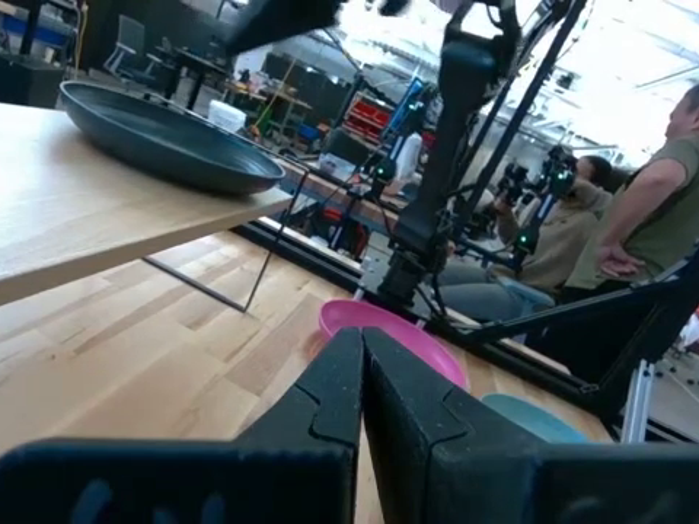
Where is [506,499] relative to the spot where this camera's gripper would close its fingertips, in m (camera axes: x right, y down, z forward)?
(0.010, 0.001, -0.068)

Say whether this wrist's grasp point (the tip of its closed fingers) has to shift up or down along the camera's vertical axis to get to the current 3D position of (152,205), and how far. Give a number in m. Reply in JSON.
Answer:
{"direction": "up", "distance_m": 0.055}

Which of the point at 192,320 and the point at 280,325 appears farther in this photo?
the point at 280,325

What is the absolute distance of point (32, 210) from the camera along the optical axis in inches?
8.40

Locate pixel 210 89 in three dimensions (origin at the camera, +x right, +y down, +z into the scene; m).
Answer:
(-1.570, -1.945, 5.228)

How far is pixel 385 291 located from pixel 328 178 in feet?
4.131

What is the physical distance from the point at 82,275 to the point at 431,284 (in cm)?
65.6

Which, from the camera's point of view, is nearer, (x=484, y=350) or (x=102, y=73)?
(x=484, y=350)

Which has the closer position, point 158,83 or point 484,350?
point 484,350

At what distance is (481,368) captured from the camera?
28.38 inches

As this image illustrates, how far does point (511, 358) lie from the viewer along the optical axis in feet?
2.524

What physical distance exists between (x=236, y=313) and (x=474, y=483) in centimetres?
50.9

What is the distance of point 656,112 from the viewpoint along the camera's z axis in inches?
180.72

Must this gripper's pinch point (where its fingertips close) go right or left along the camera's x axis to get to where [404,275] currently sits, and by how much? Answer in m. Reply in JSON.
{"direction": "right", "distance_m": 0.081}

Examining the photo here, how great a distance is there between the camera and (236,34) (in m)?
0.323

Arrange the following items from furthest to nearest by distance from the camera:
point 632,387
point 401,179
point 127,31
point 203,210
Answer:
point 127,31 > point 401,179 > point 632,387 > point 203,210

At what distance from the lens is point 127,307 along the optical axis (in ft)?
1.465

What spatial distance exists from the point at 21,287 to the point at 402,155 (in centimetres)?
208.4

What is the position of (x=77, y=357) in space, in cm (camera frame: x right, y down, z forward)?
(-21.2, 7.4, 35.3)

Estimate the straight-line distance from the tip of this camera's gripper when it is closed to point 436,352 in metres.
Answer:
0.564

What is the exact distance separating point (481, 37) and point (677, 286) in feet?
1.500

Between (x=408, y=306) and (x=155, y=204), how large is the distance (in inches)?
20.69

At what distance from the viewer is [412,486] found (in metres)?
0.067

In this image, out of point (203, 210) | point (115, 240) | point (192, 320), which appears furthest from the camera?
point (192, 320)

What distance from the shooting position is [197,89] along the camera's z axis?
17.216ft

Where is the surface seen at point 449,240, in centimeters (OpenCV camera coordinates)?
(16.2, -3.4, 78.2)

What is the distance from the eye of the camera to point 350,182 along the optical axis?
6.705 ft
